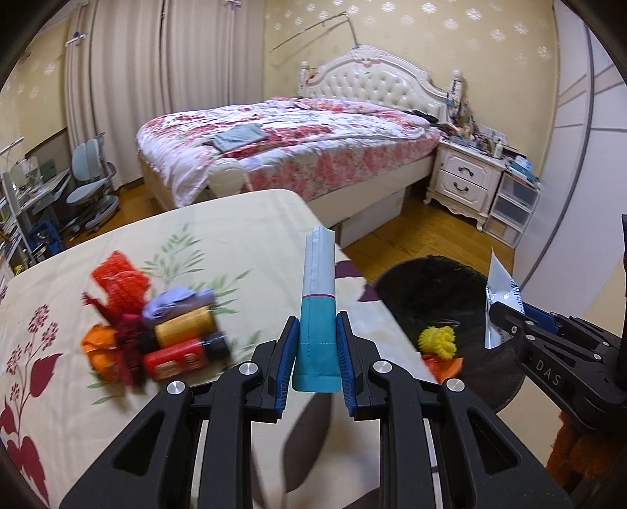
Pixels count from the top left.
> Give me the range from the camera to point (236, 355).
6.7 inches
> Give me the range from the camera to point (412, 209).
65.9 inches
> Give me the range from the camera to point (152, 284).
8.6 inches
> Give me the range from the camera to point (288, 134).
28.8 inches
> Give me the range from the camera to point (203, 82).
77.4 inches
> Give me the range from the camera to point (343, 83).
78.6 inches
